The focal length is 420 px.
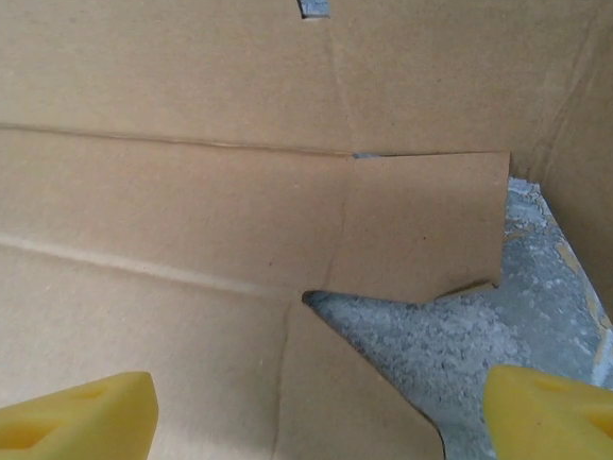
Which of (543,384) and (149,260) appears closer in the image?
(543,384)

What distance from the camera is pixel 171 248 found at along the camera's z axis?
15.7 centimetres

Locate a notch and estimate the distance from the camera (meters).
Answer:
(399,327), 0.130 meters

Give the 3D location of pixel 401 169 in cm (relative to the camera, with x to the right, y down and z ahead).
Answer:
(3.2, -2.1, 14.0)

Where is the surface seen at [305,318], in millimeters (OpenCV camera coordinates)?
(0, 29, 136)

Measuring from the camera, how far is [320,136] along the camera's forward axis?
14.0cm

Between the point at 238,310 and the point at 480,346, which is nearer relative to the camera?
the point at 480,346

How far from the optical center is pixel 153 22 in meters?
0.109

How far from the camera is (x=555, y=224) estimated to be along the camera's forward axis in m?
0.126

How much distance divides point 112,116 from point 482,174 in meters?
0.136

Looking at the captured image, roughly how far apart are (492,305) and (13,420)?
0.393 feet

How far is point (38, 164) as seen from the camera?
0.602ft

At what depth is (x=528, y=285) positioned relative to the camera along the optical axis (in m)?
0.123

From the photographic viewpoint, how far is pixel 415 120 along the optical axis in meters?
0.121

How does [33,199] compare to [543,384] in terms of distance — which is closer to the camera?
[543,384]

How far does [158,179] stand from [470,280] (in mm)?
121

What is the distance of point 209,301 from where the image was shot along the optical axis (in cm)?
14.7

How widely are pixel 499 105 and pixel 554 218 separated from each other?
4.4 cm
